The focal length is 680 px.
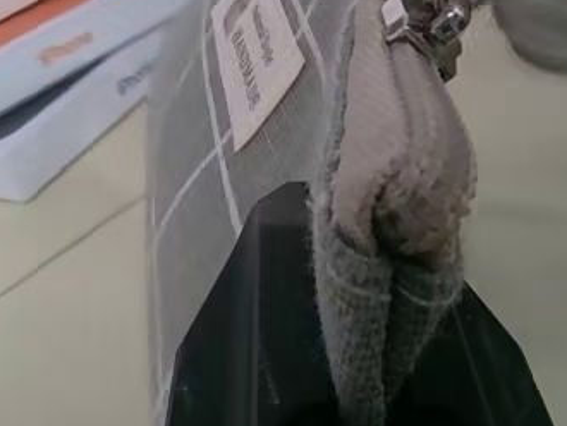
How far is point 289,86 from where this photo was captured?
12.7 centimetres

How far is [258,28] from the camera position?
14.5 cm

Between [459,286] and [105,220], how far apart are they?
0.22 m

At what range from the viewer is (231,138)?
13.9cm

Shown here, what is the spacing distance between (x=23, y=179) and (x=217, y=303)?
0.25 meters

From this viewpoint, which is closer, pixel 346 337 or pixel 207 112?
pixel 346 337

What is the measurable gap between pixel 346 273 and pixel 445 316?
0.047 ft

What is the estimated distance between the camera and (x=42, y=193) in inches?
11.87

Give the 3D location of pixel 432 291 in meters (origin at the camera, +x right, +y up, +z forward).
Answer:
(0.013, -0.007, 0.062)

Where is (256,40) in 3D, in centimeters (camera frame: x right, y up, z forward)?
(-0.6, 3.7, 14.3)

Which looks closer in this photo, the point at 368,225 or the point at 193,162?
the point at 368,225

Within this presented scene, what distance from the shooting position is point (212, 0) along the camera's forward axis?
0.18 metres

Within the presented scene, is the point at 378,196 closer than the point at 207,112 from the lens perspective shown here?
Yes

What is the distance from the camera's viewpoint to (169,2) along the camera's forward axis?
351 millimetres

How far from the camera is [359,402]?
0.06m

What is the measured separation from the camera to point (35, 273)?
0.25 m

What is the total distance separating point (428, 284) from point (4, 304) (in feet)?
0.70

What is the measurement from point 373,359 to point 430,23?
3.9 centimetres

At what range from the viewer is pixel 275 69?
133mm

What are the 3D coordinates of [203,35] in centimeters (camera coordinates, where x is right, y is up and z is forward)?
(-2.0, 4.6, 17.0)

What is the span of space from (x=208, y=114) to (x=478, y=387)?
101 millimetres
